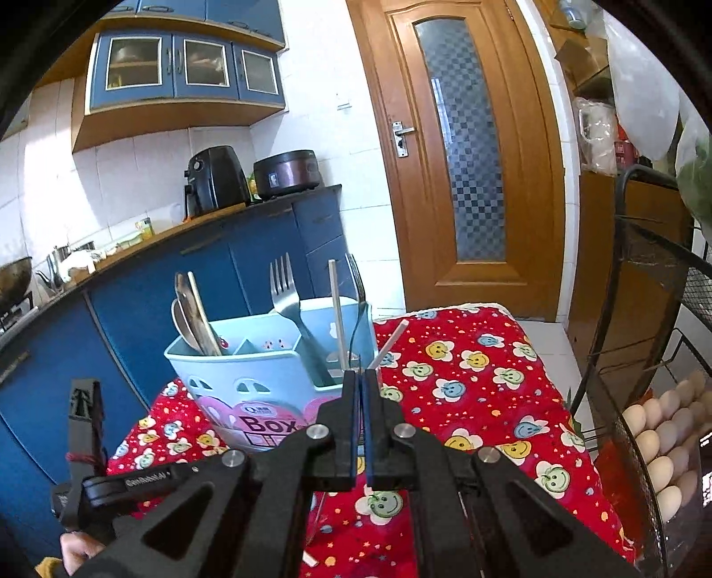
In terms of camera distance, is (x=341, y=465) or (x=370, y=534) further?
(x=370, y=534)

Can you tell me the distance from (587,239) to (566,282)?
346mm

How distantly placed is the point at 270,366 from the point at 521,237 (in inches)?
50.95

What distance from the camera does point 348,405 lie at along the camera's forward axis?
0.098 m

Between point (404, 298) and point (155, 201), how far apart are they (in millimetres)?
1364

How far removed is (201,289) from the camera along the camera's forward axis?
0.690m

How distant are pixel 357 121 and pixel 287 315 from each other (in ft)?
4.243

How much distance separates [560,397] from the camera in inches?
9.17

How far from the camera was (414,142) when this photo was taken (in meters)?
1.069

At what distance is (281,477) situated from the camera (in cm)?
5.8

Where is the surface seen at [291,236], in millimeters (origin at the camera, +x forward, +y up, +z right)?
(1047, 290, -263)

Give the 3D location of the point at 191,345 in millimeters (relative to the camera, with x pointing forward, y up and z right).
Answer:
(234, -36, -165)

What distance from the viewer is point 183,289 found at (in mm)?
236

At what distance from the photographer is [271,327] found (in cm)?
24.4

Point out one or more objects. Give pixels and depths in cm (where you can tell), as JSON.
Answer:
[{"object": "wooden door", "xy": [463, 147], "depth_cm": 101.0}, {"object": "black wire rack", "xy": [645, 311]}, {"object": "box", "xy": [266, 378], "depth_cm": 18.9}]

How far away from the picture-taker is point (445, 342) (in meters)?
0.363

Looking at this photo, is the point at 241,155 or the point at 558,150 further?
the point at 241,155
